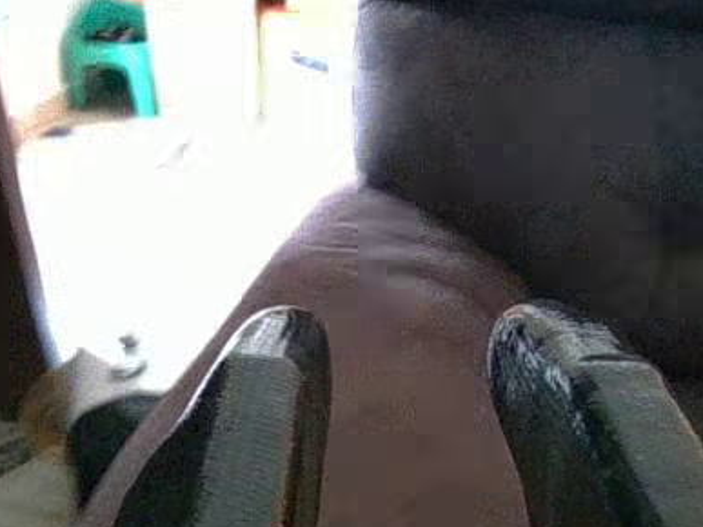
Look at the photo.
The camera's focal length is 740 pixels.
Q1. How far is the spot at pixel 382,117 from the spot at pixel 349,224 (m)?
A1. 0.111

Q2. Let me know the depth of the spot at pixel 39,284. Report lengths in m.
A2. 1.086

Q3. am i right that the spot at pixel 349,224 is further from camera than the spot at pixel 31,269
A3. nope

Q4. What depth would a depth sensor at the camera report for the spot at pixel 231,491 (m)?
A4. 0.061

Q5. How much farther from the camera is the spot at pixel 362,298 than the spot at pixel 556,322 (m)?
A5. 0.440

